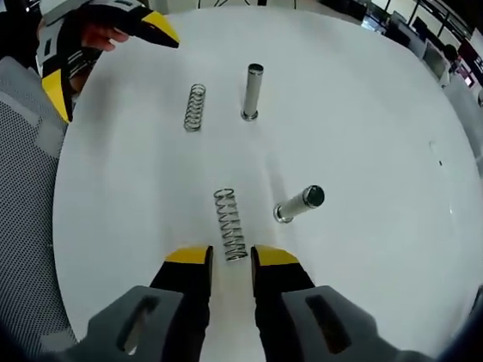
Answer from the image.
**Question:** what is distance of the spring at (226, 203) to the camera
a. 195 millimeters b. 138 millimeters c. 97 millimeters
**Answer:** b. 138 millimeters

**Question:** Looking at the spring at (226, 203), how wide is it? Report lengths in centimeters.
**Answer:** 1.5 centimeters.

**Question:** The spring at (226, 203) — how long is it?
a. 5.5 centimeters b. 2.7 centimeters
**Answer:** a. 5.5 centimeters

